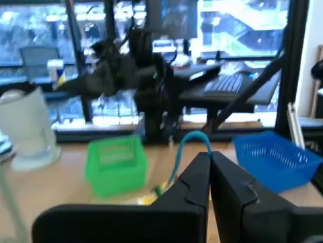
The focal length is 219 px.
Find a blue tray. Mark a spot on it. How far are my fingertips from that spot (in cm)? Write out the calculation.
Where the fingertips would meet: at (207, 161), depth ≈ 11.0 cm
Blue tray: at (276, 158), depth ≈ 51.1 cm
Ahead = object depth - fingertip depth = 51.1 - 11.0 = 40.1 cm
Right of the fingertips ≈ 20.0 cm
Down from the fingertips ≈ 6.4 cm
Straight-line distance = √(ahead² + right² + down²) = √(40.1² + 20.0² + 6.4²) = 45.3 cm
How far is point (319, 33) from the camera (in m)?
2.58
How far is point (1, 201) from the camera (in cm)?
40.4
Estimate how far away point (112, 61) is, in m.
0.40
